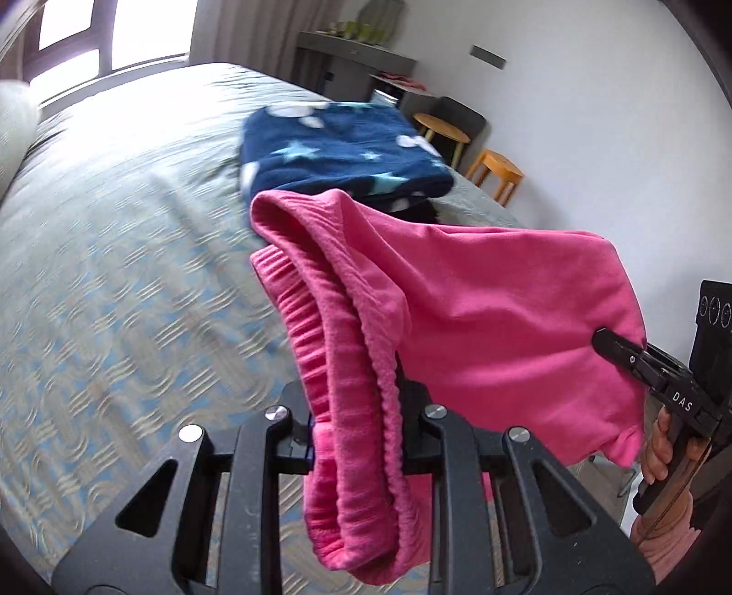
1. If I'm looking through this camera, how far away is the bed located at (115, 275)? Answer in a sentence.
Its depth is about 22.9 centimeters.
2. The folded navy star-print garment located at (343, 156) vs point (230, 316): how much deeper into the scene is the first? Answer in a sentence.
I'd say 6.0 centimeters.
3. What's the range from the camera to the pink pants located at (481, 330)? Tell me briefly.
15.0 centimeters from the camera.
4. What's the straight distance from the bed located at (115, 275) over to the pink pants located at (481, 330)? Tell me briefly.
About 35.1 centimeters apart.
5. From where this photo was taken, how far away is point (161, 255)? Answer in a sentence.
The camera is 26.2 centimeters from point (161, 255).
